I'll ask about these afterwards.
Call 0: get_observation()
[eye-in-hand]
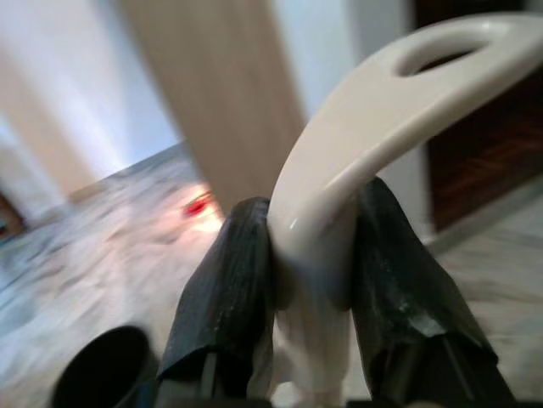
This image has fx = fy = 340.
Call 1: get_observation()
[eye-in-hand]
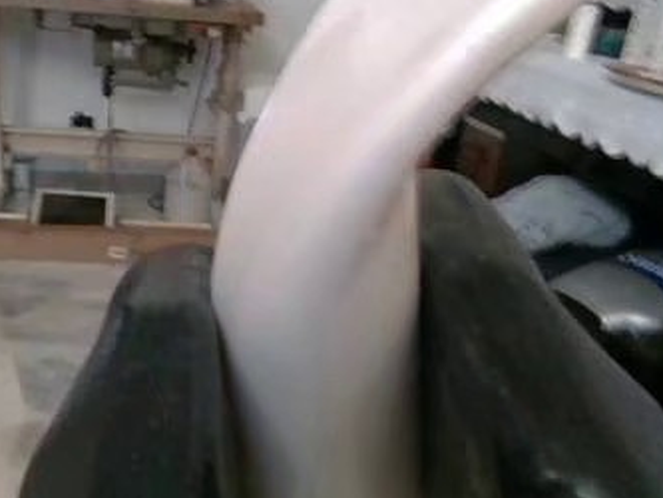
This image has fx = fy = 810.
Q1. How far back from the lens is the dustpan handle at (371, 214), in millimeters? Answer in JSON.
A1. {"result_mm": 65}

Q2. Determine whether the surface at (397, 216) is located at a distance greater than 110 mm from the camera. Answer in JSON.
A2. {"result": false}

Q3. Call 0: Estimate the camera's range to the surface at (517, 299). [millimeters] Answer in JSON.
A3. {"result_mm": 915}

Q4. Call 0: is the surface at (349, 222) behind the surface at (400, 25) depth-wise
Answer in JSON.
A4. {"result": false}

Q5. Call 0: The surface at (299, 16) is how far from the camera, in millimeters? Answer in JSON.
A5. {"result_mm": 913}

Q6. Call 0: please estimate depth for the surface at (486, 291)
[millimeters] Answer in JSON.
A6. {"result_mm": 952}

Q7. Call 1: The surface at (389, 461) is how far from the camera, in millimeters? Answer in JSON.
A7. {"result_mm": 79}

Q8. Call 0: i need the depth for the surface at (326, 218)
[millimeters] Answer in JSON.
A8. {"result_mm": 62}

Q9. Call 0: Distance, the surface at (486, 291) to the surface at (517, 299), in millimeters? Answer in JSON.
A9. {"result_mm": 69}

